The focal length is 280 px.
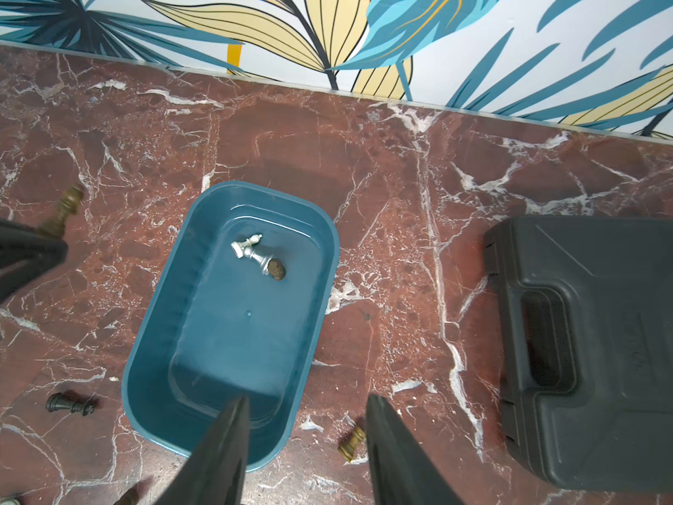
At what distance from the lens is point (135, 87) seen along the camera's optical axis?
1.257ft

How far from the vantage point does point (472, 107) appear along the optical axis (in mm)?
437

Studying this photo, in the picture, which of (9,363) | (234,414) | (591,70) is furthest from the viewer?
(591,70)

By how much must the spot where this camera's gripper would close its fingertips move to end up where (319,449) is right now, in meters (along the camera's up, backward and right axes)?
(-0.149, -0.214, -0.009)

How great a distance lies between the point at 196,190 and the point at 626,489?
511 mm

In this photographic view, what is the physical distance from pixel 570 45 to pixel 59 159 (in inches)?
25.55

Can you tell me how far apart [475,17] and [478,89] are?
3.82 inches

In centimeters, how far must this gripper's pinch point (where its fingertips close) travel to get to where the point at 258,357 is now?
24.5

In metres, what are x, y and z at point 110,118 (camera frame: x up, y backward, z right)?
(0.178, -0.369, -0.323)

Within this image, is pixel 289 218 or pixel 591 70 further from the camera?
pixel 591 70

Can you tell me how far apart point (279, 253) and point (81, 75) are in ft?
1.31

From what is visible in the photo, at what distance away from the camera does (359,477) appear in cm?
30.8

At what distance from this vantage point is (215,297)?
0.33 m

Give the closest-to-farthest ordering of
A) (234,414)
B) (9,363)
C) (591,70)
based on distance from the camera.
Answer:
(234,414)
(9,363)
(591,70)

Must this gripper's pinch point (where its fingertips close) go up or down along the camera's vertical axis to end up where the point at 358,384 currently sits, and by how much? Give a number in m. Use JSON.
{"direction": "down", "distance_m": 0.089}

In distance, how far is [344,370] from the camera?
0.33 meters

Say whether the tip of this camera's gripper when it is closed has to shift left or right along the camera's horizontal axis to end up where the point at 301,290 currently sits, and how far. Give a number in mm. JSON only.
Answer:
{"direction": "left", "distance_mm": 33}

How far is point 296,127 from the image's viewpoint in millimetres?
390

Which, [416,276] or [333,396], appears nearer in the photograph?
[333,396]

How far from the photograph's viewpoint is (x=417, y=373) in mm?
336

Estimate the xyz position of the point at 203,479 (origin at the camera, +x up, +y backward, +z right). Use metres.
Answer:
(-0.046, -0.060, -0.029)

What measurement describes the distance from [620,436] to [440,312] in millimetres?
166

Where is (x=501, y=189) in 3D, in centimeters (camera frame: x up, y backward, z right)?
(7.7, -39.4, 21.1)

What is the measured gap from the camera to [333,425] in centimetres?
31.6

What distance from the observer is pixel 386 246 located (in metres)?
0.36

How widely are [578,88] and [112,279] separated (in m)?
0.63
